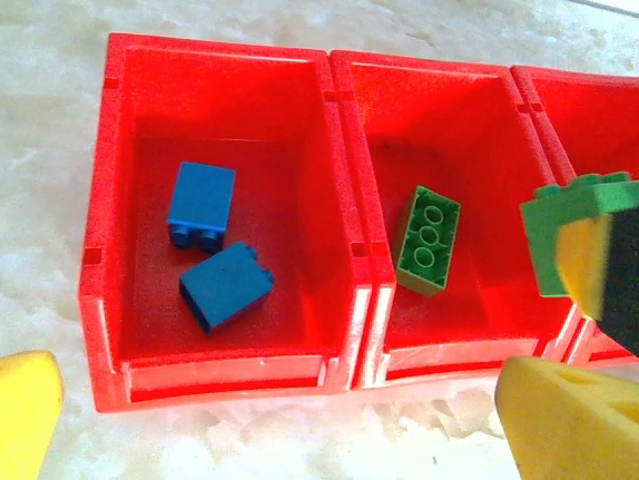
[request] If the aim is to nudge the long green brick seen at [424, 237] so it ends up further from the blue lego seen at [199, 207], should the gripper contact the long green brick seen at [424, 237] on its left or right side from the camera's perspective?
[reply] left
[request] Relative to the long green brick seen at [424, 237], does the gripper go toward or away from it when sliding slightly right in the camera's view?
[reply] toward
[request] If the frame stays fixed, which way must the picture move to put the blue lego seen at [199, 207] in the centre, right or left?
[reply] right
